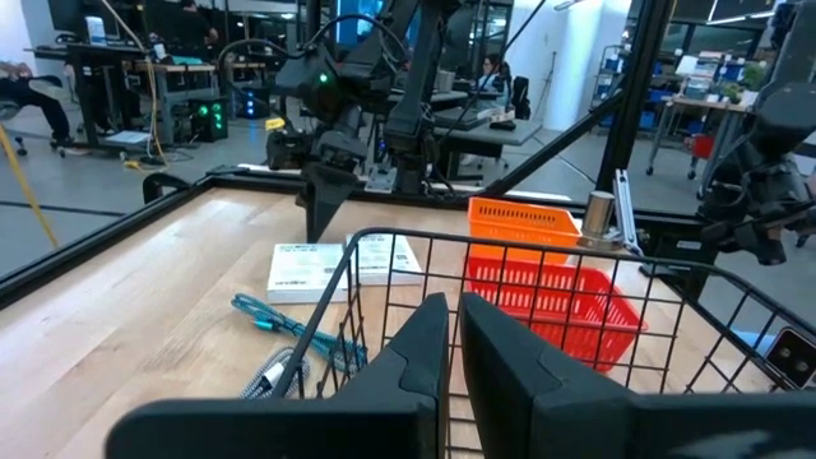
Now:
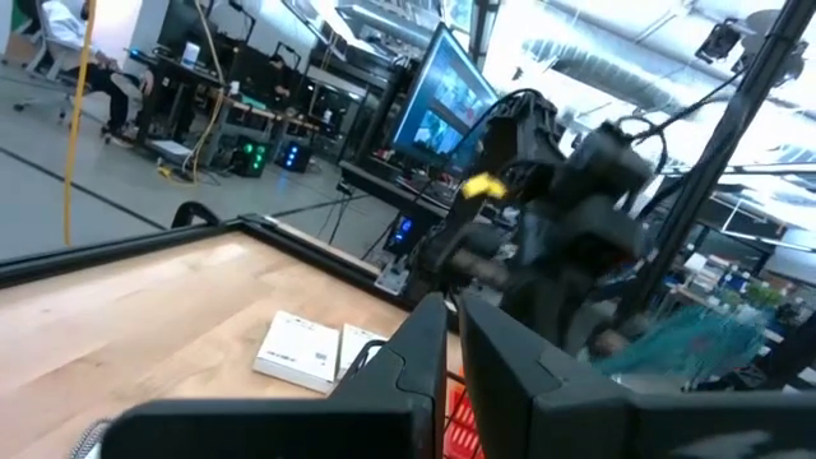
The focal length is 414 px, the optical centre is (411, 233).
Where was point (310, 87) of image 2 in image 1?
[239, 23]
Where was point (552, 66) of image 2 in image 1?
out of view
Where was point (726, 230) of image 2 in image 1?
[712, 20]
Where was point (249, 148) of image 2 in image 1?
[204, 110]
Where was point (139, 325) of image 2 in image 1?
[144, 302]
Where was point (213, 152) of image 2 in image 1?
[171, 127]
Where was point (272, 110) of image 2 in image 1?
[209, 61]
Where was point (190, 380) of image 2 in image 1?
[211, 332]
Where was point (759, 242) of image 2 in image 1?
[749, 21]
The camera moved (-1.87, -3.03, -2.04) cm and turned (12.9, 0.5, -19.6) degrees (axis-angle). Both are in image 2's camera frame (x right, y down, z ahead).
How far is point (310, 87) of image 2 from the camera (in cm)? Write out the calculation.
In image 1: (239, 23)
Lens distortion: small
Without the rotation = (239, 23) rotated by (-12.9, -0.5, 19.6) degrees = (309, 87)
Shift in x = 309 - 310 = -1 px, too small to triangulate
Estimated depth ≈ 475.7 cm
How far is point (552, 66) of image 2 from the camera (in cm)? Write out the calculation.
In image 1: out of view, so can't triangulate
Estimated depth ≈ 434.8 cm
